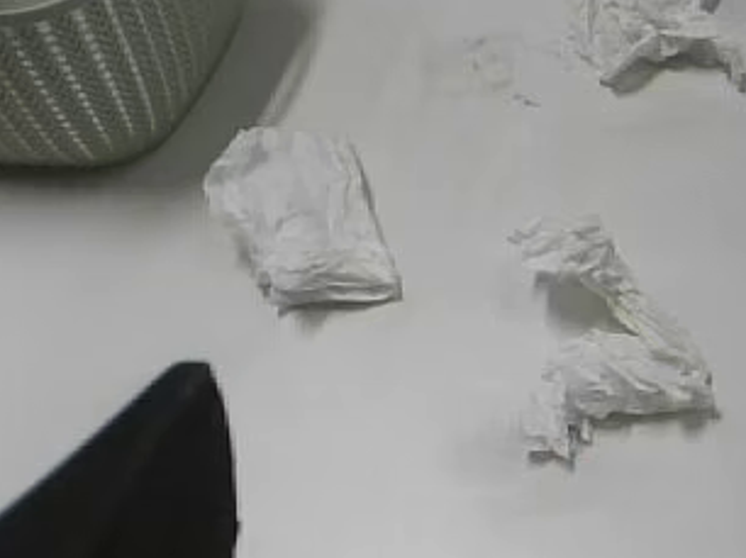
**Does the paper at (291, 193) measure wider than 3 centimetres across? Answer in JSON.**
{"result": true}

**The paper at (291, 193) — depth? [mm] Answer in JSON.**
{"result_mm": 422}

